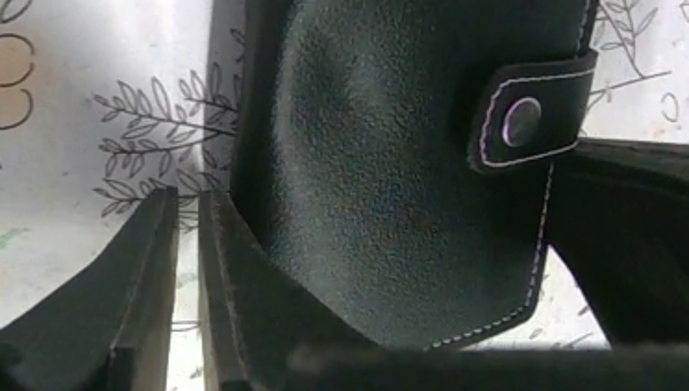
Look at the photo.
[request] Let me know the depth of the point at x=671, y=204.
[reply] 15.9 centimeters
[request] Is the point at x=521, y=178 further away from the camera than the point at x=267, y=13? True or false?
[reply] true
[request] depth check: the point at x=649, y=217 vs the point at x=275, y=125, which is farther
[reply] the point at x=649, y=217
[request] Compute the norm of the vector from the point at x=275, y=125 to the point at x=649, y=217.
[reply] 7.5 centimeters
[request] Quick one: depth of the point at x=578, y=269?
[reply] 18.4 centimeters
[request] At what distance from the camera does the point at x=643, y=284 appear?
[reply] 17.1 centimeters
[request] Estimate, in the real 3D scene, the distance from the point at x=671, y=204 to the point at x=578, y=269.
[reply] 3.0 centimeters
